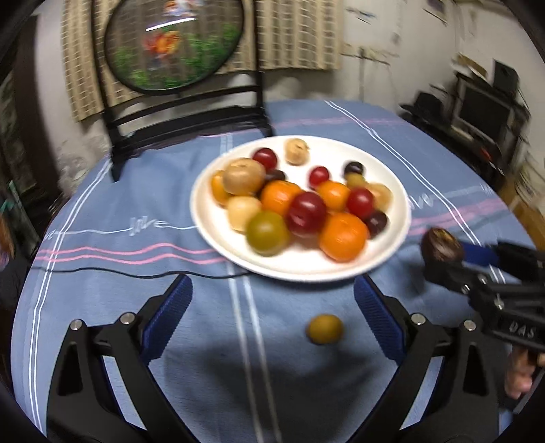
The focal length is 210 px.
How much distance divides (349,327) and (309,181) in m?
0.175

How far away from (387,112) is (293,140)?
0.449m

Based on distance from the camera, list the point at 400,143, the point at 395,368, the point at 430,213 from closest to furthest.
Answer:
the point at 395,368 → the point at 430,213 → the point at 400,143

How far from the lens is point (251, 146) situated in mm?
312

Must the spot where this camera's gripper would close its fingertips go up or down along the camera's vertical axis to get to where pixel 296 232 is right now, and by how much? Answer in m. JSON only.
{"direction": "up", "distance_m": 0.021}

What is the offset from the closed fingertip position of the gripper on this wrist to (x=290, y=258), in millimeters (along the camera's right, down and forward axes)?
(17, 5, 63)

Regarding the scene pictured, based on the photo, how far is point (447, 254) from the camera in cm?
11.0

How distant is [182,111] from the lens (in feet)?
3.016

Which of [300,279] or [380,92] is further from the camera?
[380,92]

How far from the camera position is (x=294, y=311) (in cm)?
16.3

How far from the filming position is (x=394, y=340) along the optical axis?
62 millimetres

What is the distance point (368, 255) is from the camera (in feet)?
0.588

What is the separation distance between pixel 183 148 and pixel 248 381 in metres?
0.406

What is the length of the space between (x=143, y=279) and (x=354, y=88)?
1273 millimetres

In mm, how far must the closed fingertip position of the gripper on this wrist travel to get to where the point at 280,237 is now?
54

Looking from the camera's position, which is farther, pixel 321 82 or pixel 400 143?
pixel 321 82

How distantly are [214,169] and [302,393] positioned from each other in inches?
10.57

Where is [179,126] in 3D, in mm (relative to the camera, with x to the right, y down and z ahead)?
(-202, -195, 393)

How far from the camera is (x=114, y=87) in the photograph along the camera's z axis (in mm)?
677

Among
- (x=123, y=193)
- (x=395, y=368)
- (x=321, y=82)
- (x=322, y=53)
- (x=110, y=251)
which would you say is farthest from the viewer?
(x=321, y=82)

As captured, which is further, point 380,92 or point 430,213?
point 380,92

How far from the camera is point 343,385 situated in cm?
11.2

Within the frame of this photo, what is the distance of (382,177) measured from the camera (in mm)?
256

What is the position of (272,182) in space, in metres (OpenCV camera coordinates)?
(0.000, -0.035, 0.217)

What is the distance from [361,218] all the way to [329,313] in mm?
92

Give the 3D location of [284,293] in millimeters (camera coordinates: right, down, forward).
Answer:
(11, 68, 176)

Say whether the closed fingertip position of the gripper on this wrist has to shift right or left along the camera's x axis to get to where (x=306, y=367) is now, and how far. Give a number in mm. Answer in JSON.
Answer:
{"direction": "right", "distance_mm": 26}
